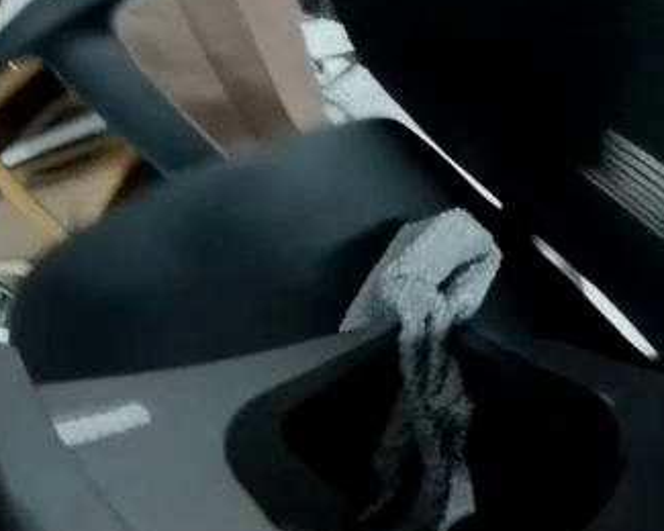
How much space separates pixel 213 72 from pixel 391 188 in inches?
19.30

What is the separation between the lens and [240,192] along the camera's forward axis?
24.8 cm

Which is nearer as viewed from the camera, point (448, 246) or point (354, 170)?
point (448, 246)

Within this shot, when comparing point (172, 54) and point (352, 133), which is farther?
point (172, 54)

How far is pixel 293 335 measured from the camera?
0.625ft

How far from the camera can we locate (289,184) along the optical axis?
24.4 cm

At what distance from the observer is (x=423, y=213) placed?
0.208 meters

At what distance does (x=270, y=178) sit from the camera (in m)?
0.250

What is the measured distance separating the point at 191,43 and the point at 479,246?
602 millimetres

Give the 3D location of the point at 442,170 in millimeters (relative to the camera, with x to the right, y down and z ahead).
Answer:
(84, -72, 222)

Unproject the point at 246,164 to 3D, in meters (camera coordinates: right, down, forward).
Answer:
(-0.076, -0.082, 0.263)

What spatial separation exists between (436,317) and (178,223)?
0.708ft

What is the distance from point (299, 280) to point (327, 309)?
2.7cm

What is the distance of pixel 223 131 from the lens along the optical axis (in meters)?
0.636

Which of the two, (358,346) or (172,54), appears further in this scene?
(172,54)

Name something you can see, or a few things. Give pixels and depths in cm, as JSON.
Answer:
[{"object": "grey cloth", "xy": [430, 262], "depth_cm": 10.4}, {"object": "seat", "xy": [233, 242], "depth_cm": 22.9}]

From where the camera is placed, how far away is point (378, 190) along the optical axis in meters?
0.225

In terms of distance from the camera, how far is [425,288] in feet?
0.339
